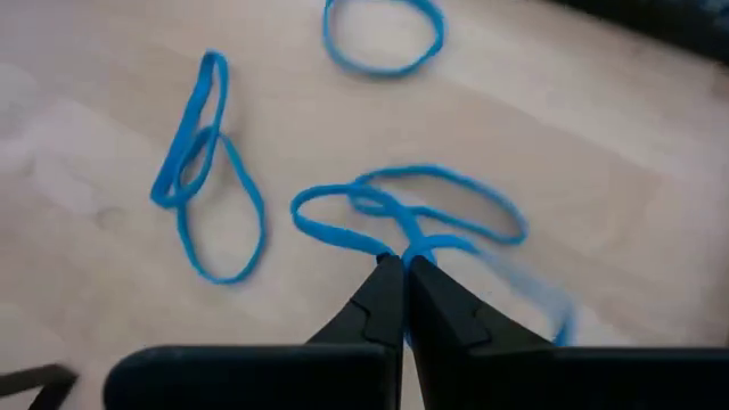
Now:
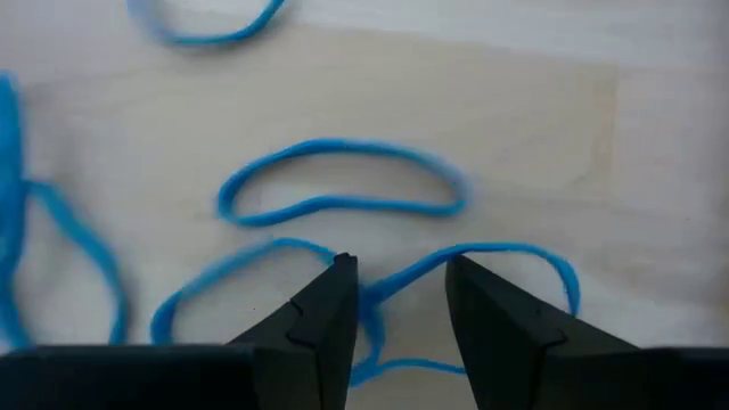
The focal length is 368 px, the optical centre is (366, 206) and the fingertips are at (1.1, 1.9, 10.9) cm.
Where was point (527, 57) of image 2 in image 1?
[597, 148]
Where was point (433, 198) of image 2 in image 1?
[501, 230]
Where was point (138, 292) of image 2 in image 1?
[274, 232]
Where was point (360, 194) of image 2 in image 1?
[450, 212]
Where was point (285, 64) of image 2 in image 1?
[420, 102]
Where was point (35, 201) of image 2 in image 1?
[221, 146]
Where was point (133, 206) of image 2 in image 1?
[285, 172]
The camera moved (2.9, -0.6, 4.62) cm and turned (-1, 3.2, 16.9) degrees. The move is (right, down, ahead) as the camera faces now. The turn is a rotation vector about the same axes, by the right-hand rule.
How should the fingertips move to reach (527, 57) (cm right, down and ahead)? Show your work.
Same point in image 1: (597, 148)
Lens distortion: small
Without the rotation = (597, 148) rotated by (1, -3.2, -16.9) degrees = (544, 83)
Shift in y = 83 - 57 = 26 px
Pixels from centre = 83 - 206 = -123 px
Depth = (focal length × move down - pixels from centre × move ahead) / shift = (368 × (-0.6) - (-123) × 4.62) / 26 = (-220.8 - (-568.26)) / 26 = 347.46 / 26 = 13.4 cm
Right of the camera = (x - centre x) × depth / focal length = (527 - 366) × 13.4 / 368 = 5.9 cm
Down from the camera = (y - centre y) × depth / focal length = (57 - 206) × 13.4 / 368 = -5.4 cm
Offset = (right, down, depth) - fingertips = (5.9, -5.4, 13.4) - (1.1, 1.9, 10.9) = (4.8, -7.3, 2.5) cm
Would the fingertips close on that exact spot? no
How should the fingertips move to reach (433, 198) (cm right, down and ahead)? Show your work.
Same point in image 1: (501, 230)
Lens distortion: small
Without the rotation = (501, 230) rotated by (1, -3.2, -16.9) degrees = (479, 187)
Shift in x = 479 - 433 = 46 px
Pixels from centre = 479 - 366 = 113 px
Depth = (focal length × move right - pixels from centre × move ahead) / shift = (368 × 2.9 - 113 × 4.62) / 46 = (1067.2 - 522.06) / 46 = 545.14 / 46 = 11.9 cm
Right of the camera = (x - centre x) × depth / focal length = (433 - 366) × 11.9 / 368 = 2.2 cm
Down from the camera = (y - centre y) × depth / focal length = (198 - 206) × 11.9 / 368 = -0.3 cm
Offset = (right, down, depth) - fingertips = (2.2, -0.3, 11.9) - (1.1, 1.9, 10.9) = (1.1, -2.2, 1.0) cm
Would the fingertips close on that exact spot? no
